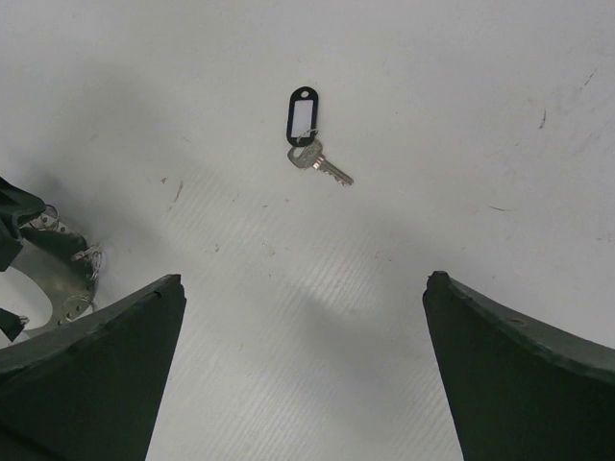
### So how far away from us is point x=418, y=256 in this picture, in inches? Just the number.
11.0

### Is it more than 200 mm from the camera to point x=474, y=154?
yes

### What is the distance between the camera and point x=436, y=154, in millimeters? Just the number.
289

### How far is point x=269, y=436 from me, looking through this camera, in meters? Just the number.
0.277

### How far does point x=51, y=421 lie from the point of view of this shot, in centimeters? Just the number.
7.2

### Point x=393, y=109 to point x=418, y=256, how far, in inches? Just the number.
4.2

